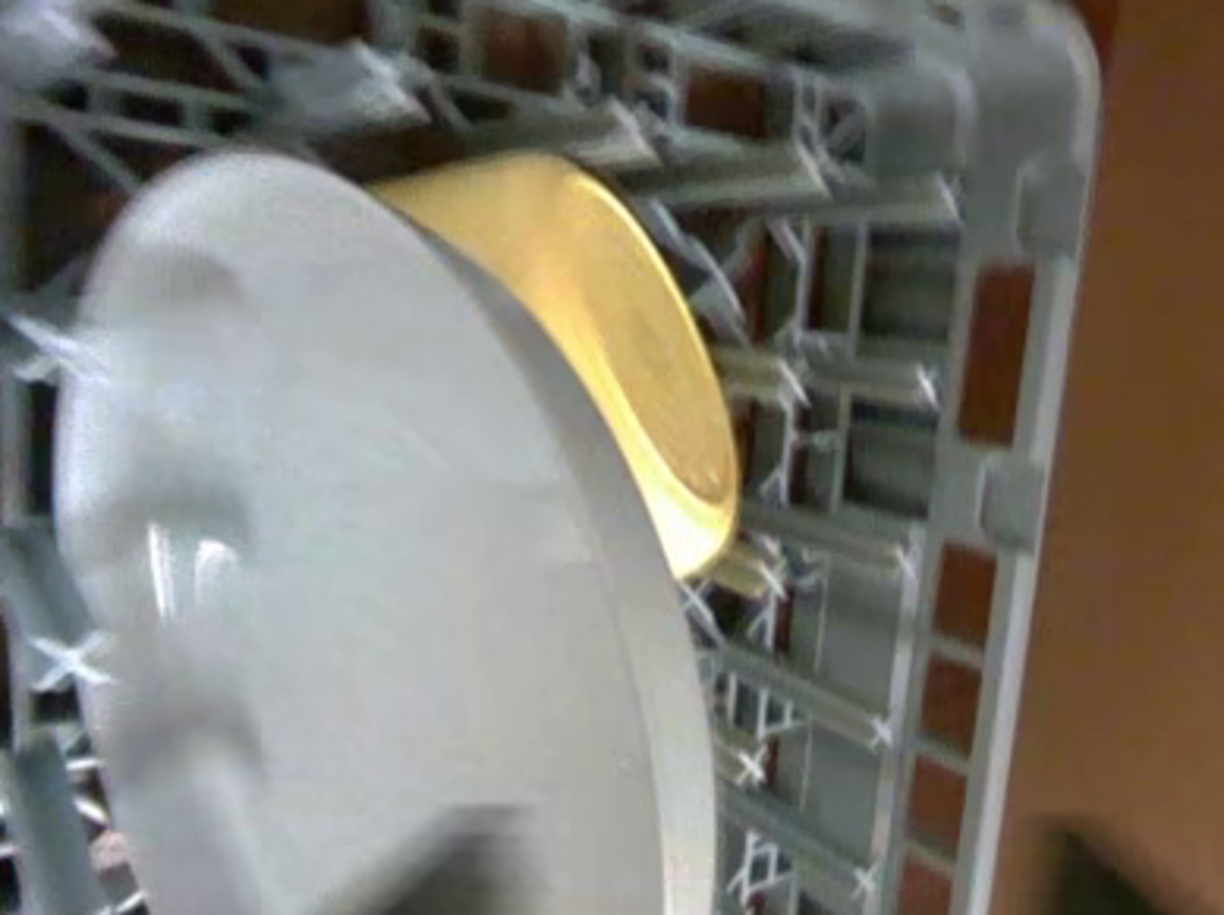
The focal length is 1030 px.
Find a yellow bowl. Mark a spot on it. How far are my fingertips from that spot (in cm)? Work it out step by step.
Where the fingertips would meet: at (753, 861), depth ≈ 9.5 cm
Yellow bowl: at (605, 334), depth ≈ 24.0 cm
Forward = object depth - fingertip depth = 24.0 - 9.5 = 14.5 cm
Right of the fingertips ≈ -3.5 cm
Down from the fingertips ≈ -7.1 cm
Straight-line distance = sqrt(forward^2 + right^2 + down^2) = sqrt(14.5^2 + (-3.5)^2 + (-7.1)^2) = 16.5 cm
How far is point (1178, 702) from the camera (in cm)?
46.0
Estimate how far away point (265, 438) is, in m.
0.202
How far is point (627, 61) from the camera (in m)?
0.295
